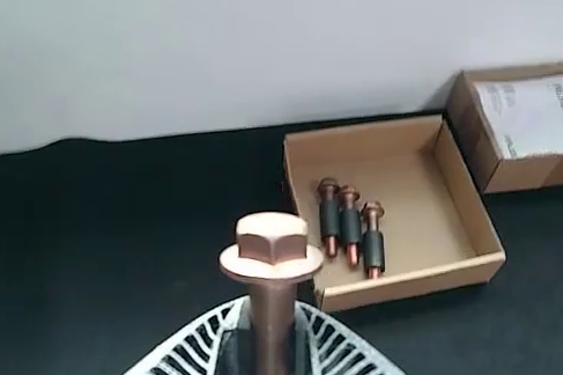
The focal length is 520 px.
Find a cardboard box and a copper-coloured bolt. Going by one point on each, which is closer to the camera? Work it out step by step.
Cardboard box: pixel (404, 164), depth ≈ 49.8 cm
Copper-coloured bolt: pixel (269, 257), depth ≈ 11.0 cm
Compare the depths: 11.0 < 49.8
Closer: copper-coloured bolt
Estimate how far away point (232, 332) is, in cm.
11.6
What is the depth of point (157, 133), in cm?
47.2
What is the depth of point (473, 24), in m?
0.449
